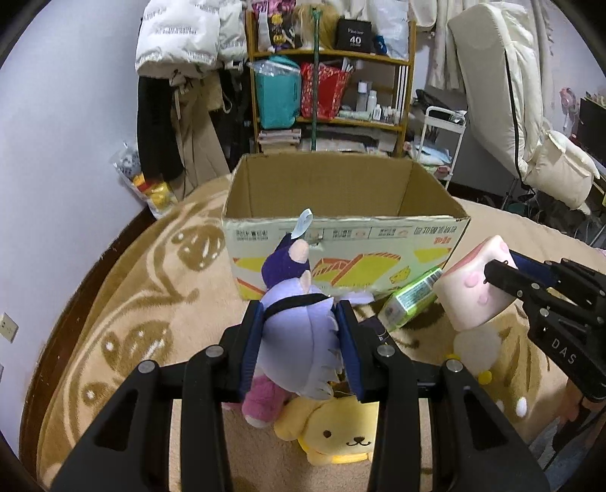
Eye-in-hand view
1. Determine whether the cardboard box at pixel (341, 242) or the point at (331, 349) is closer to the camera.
Going with the point at (331, 349).
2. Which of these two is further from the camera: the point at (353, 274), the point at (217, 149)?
The point at (217, 149) sits farther back.
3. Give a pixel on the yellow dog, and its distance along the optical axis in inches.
(333, 432), 5.2 inches
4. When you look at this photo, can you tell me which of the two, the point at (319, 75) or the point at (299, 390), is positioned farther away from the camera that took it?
The point at (319, 75), it's more distant.
